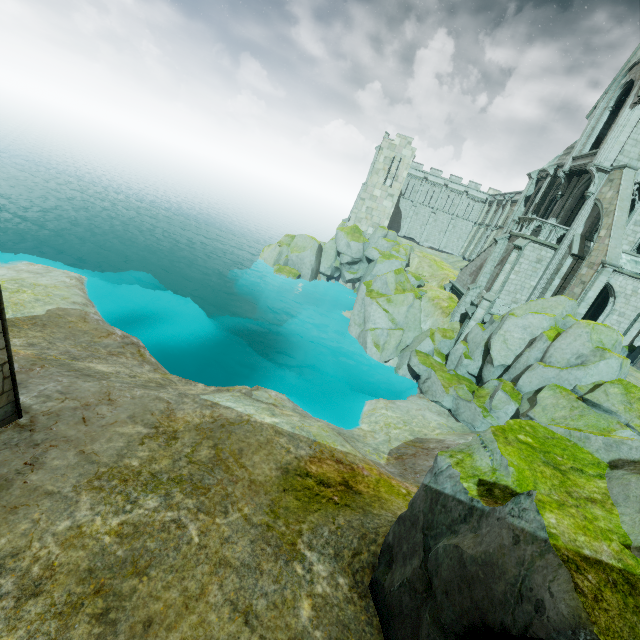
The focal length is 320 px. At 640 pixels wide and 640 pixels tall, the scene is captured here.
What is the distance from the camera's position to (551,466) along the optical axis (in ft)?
18.5

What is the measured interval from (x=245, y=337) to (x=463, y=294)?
2154 cm

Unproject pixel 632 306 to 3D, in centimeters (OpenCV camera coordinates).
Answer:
(2313, -100, 2369)

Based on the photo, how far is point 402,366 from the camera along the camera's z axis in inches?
1070

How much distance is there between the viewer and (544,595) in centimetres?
310

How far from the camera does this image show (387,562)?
6.71 metres

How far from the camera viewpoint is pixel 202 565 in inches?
258

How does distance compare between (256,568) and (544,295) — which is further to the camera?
(544,295)

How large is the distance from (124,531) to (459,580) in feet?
21.2

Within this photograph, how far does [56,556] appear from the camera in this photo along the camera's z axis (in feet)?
19.4

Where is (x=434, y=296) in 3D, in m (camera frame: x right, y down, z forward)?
(11.38, -2.34, 31.80)

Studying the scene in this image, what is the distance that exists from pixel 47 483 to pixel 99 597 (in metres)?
2.76

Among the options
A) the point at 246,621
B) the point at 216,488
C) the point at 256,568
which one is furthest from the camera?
the point at 216,488

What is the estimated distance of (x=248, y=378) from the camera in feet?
74.7

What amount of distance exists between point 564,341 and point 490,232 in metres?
36.6

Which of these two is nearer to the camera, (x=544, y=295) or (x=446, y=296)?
(x=544, y=295)

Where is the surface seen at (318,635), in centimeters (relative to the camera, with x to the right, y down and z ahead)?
(-3, 594, 603)

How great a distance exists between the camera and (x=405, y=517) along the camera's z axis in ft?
22.3

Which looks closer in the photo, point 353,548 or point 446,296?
point 353,548

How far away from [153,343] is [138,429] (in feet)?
43.8

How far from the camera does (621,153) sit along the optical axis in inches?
843

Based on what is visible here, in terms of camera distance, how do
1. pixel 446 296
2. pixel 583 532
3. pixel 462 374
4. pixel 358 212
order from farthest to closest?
pixel 358 212 → pixel 446 296 → pixel 462 374 → pixel 583 532

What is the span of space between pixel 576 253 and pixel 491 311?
676 cm
